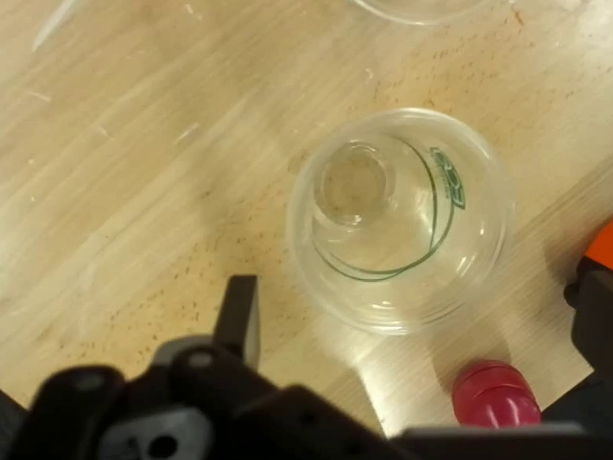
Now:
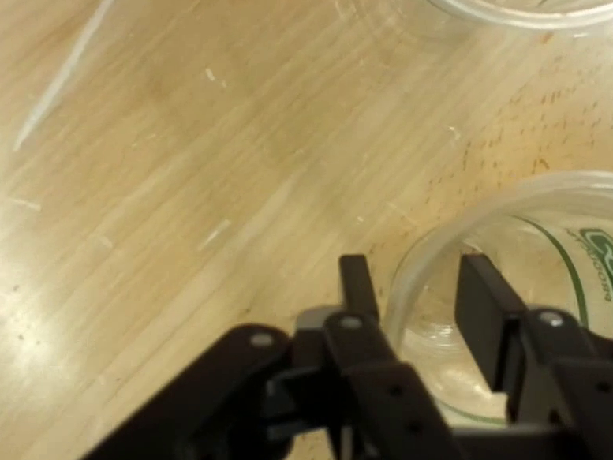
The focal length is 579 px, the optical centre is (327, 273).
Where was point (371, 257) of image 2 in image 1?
[302, 160]
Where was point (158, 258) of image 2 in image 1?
[142, 148]
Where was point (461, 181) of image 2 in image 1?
[371, 111]
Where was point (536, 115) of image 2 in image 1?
[429, 67]
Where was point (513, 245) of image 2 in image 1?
[403, 161]
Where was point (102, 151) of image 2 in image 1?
[102, 60]
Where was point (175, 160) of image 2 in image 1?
[158, 73]
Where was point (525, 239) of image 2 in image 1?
[412, 157]
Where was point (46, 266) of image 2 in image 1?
[54, 146]
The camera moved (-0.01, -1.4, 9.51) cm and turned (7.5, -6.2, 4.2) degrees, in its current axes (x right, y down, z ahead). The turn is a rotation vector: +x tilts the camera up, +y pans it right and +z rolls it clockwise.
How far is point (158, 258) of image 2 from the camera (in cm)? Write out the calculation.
Same point in image 1: (142, 148)
Lens distortion: small
Without the rotation = (142, 148) rotated by (-7.5, 6.2, -4.2) degrees = (206, 239)
Disparity in x = 206 − 158 = 48 px
Pixels from centre = 206 − 327 = -121 px
Depth = (focal length × move right − pixels from centre × move ahead) ÷ disparity = (579 × (-0.01) − (-121) × 9.51) ÷ 48 = (-5.79 − (-1150.71)) ÷ 48 = 1144.92 ÷ 48 = 23.9 cm
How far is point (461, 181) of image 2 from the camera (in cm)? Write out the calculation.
Same point in image 1: (371, 111)
Lens distortion: small
Without the rotation = (371, 111) rotated by (-7.5, 6.2, -4.2) degrees = (424, 184)
Disparity in x = 424 − 461 = -37 px
Pixels from centre = 424 − 327 = 97 px
Depth = (focal length × move right − pixels from centre × move ahead) ÷ disparity = (579 × (-0.01) − 97 × 9.51) ÷ (-37) = (-5.79 − 922.47) ÷ (-37) = -928.26 ÷ (-37) = 25.1 cm
